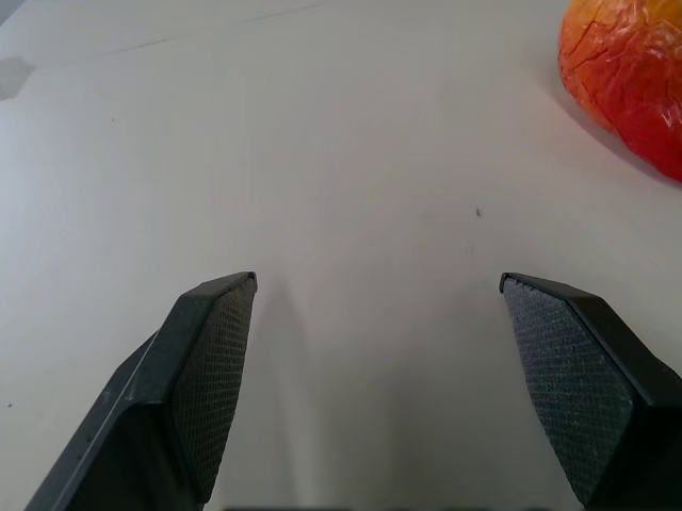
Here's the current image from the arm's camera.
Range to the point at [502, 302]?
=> 10.7 cm
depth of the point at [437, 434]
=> 9.0 cm
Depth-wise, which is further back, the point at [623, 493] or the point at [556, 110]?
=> the point at [556, 110]
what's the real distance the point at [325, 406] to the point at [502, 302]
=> 5.1 cm
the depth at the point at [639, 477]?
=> 6.0 cm
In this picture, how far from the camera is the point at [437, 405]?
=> 9.4 cm
